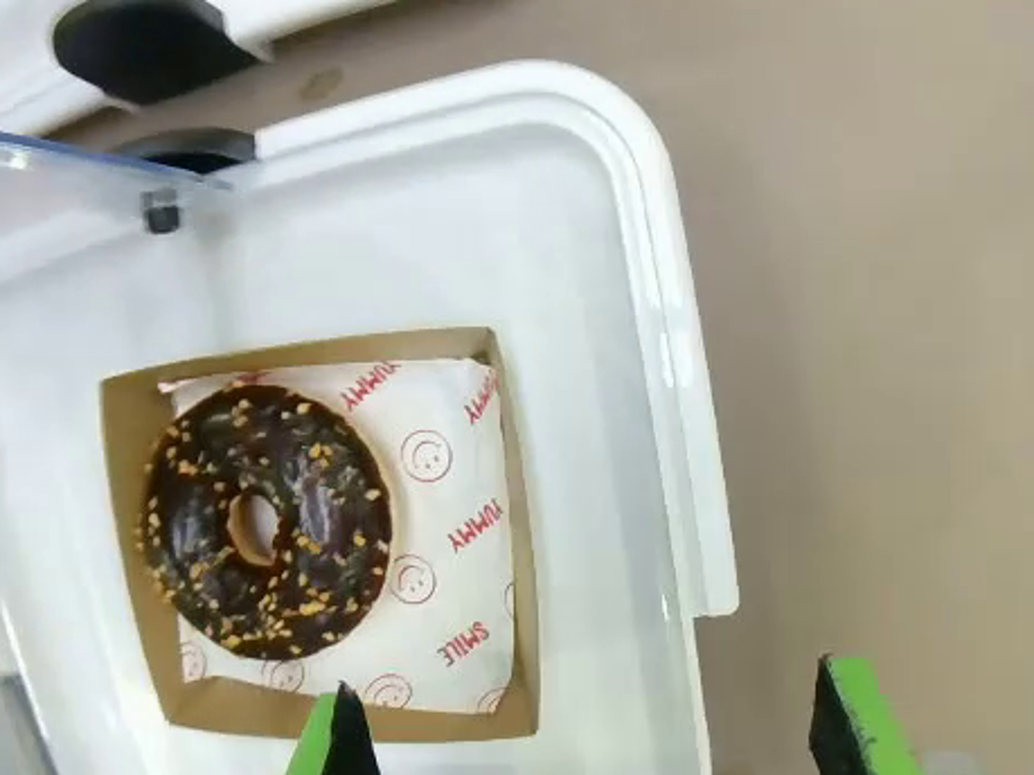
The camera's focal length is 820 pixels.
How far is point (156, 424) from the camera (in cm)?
26.6
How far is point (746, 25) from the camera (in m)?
0.242
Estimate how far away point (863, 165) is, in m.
0.244
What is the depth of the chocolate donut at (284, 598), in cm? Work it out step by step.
Physical size ≈ 8.9 cm
Edge pixels: (251, 656), (282, 389)
Apparent size = √((282 − 251)² + (656 − 389)²) = 269 px
Depth = focal length × physical size ÷ apparent size = 820 × 8.9 ÷ 269 = 27.1 cm
